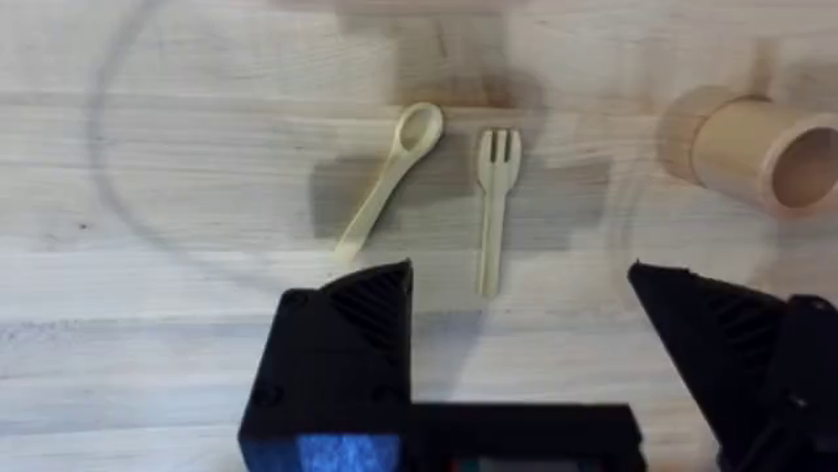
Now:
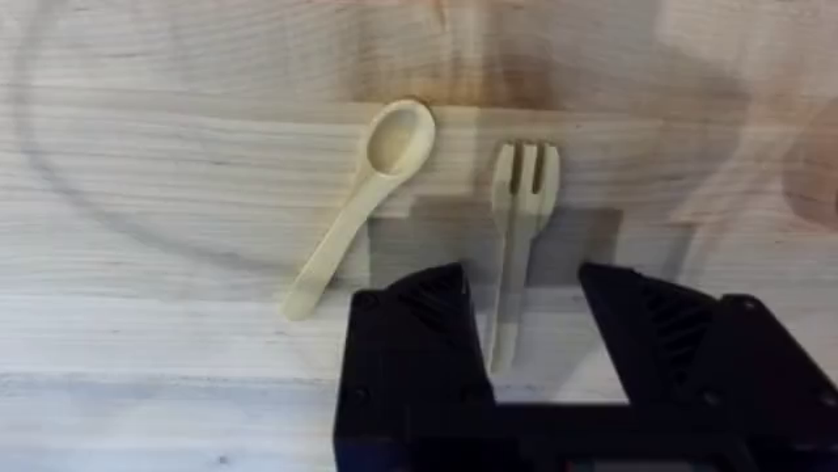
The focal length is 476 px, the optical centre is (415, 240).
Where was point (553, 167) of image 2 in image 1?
[516, 145]
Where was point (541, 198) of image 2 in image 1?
[510, 166]
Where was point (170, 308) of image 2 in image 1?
[253, 258]
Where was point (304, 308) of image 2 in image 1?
[348, 255]
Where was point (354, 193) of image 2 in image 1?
[389, 165]
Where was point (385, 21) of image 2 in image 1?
[411, 55]
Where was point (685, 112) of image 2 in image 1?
[593, 108]
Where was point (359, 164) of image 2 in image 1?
[393, 146]
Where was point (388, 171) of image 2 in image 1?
[411, 150]
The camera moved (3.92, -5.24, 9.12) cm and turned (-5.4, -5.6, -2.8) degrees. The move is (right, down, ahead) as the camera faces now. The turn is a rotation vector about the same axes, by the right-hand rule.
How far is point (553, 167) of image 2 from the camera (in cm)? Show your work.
Same point in image 1: (516, 145)
Lens distortion: small
Without the rotation = (516, 145) rotated by (5.4, 5.6, 2.8) degrees = (575, 101)
Parallax in y = 101 - 167 = -66 px
Pixels from centre = 101 - 240 = -139 px
Depth = (focal length * move down - pixels from centre * move ahead) / parallax = (476 * (-5.24) - (-139) * 9.12) / (-66) = (-2494.24 - (-1267.68)) / (-66) = -1226.56 / (-66) = 18.6 cm
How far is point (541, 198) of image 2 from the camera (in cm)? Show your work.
Same point in image 1: (510, 166)
Lens distortion: small
Without the rotation = (510, 166) rotated by (5.4, 5.6, 2.8) degrees = (567, 123)
Parallax in y = 123 - 198 = -75 px
Pixels from centre = 123 - 240 = -117 px
Depth = (focal length * move down - pixels from centre * move ahead) / parallax = (476 * (-5.24) - (-117) * 9.12) / (-75) = (-2494.24 - (-1067.04)) / (-75) = -1427.2 / (-75) = 19.0 cm
